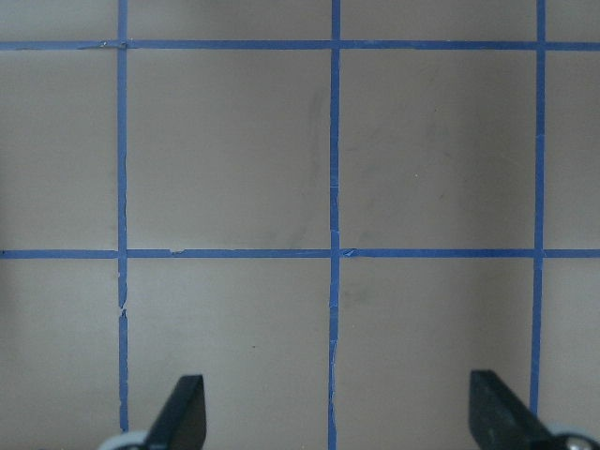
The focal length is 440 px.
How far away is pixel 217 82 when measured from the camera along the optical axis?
490 mm

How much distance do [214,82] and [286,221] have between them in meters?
0.176

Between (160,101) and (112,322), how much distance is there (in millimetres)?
259

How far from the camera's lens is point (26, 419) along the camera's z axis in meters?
0.506

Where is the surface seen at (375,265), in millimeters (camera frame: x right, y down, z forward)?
(85, 45, 501)

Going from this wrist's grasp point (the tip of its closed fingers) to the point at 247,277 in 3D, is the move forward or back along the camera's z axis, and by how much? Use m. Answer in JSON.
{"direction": "forward", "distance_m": 0.340}

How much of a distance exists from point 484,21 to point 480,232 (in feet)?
0.783

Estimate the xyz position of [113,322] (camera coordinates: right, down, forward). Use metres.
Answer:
(-0.216, 0.110, 0.501)

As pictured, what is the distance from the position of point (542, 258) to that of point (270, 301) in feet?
1.042

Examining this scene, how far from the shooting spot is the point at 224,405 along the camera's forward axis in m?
0.508

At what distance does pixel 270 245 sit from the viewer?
1.638 feet

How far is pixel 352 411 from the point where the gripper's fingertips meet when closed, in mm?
386

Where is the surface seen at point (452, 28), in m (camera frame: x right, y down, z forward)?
(0.170, -0.222, 0.488)

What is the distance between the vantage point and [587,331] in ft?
1.659

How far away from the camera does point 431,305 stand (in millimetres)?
504

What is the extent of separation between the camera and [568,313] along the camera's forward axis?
0.505 meters

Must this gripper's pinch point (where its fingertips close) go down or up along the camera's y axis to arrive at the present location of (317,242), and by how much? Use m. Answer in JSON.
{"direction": "up", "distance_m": 0.039}

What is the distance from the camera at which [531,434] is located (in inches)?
4.30

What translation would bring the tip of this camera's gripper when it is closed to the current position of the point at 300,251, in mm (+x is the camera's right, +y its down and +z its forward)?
(-13, -29, 339)

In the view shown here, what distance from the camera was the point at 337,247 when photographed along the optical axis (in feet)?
1.640

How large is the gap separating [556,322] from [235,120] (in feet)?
1.436

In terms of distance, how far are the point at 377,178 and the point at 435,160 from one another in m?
0.069
